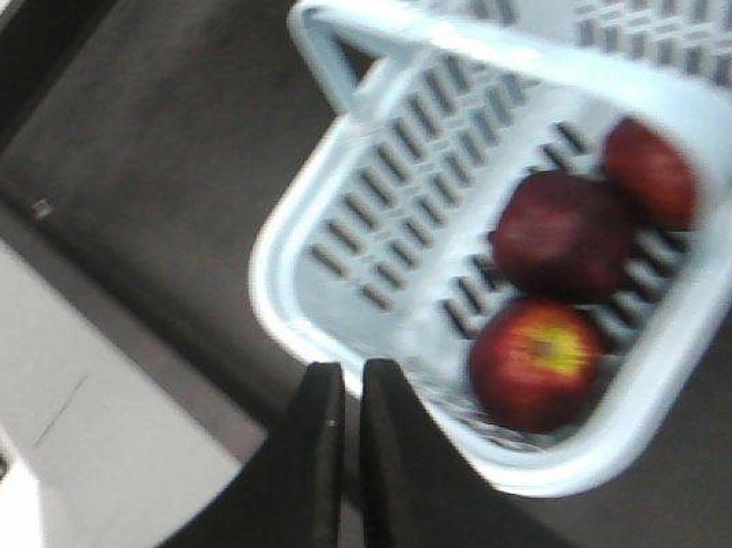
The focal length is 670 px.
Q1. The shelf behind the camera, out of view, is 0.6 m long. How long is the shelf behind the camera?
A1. The shelf behind the camera is 0.6 m long.

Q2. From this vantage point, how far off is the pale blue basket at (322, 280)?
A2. Roughly 14.6 inches.

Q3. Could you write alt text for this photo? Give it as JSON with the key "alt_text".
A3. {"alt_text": "A robot gripper near a slotted plastic basket holding a few reddish, fruit-like items on a dark surface."}

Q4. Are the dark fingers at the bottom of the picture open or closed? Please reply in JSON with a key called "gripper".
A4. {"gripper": "closed"}

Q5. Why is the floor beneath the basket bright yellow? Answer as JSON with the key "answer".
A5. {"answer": "The surface beneath the basket isn't bright yellow; it is dark grey."}

